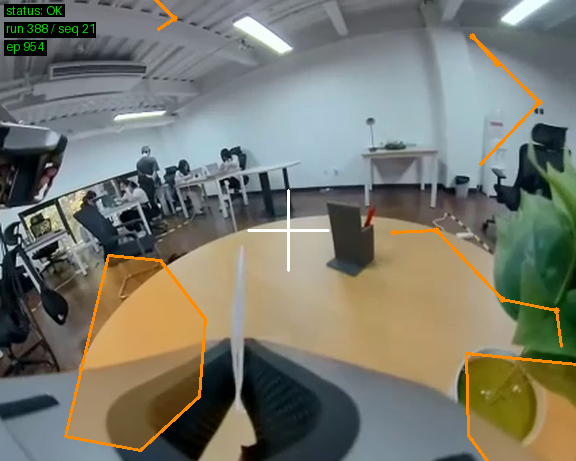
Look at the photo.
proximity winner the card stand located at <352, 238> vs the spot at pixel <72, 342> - the card stand located at <352, 238>
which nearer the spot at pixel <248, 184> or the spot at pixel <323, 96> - the spot at pixel <323, 96>
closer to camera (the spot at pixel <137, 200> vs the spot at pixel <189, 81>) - the spot at pixel <137, 200>
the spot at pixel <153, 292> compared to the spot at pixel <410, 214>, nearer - the spot at pixel <153, 292>
